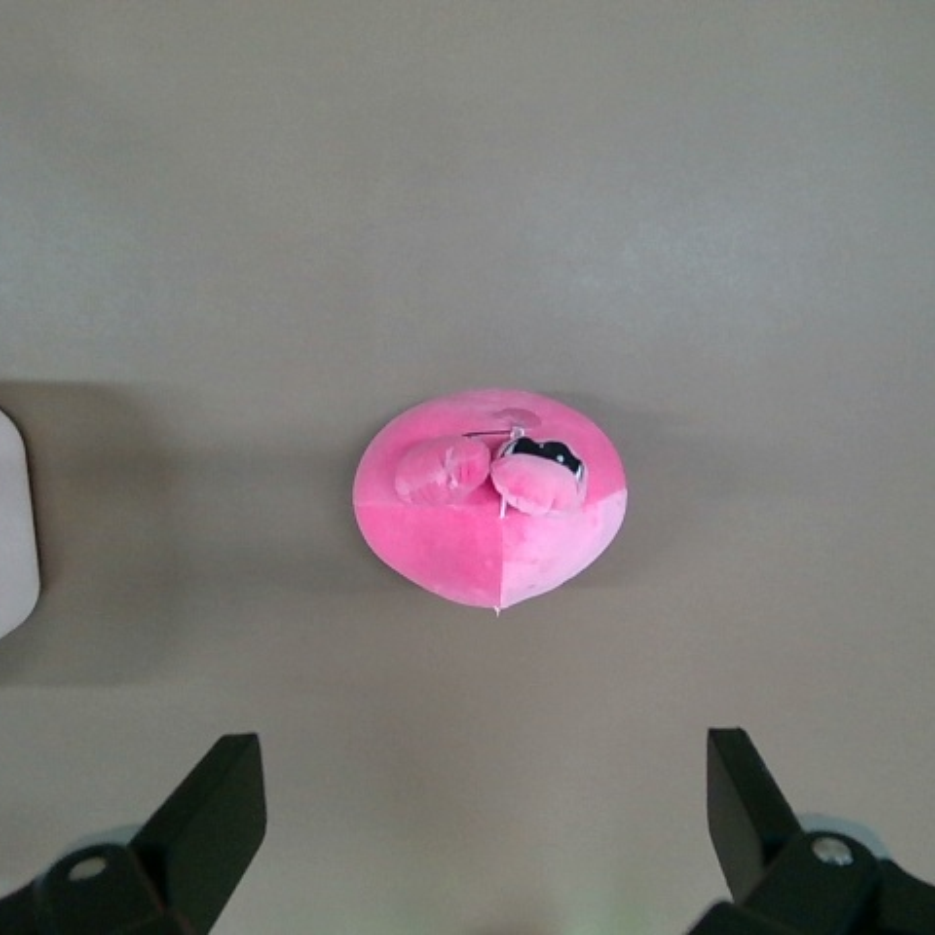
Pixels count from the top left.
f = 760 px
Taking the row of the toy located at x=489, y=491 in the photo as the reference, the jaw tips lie below it.
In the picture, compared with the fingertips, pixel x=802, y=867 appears lower.
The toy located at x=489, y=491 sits 0.44 m from the camera.
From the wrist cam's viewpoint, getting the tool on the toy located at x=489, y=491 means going up.
